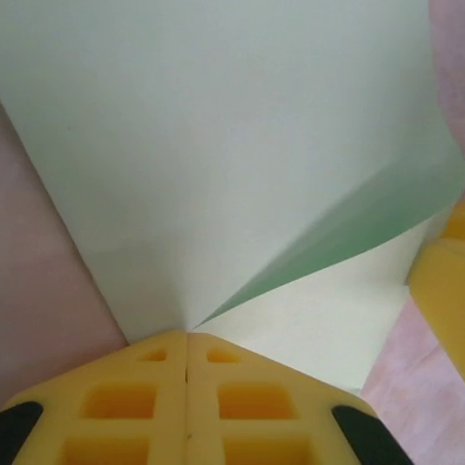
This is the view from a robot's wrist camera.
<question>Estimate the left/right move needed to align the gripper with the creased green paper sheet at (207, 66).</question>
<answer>Right by 0.1 inches.</answer>
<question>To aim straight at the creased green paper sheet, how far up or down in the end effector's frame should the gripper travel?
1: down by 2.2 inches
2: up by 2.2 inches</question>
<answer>2</answer>
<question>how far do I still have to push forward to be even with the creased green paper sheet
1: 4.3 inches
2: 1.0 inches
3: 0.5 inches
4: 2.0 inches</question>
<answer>3</answer>
